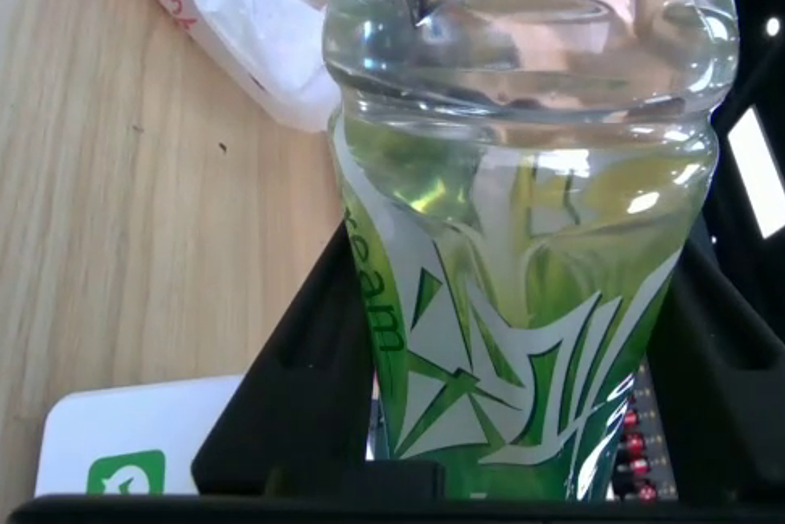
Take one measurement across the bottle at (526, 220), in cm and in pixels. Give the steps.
Actual size ≈ 5.5 cm
Edges: (346, 220), (693, 220)
Apparent size = 693 - 346 = 347 px
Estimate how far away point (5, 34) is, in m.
0.150
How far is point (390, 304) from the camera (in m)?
0.085
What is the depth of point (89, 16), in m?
0.185
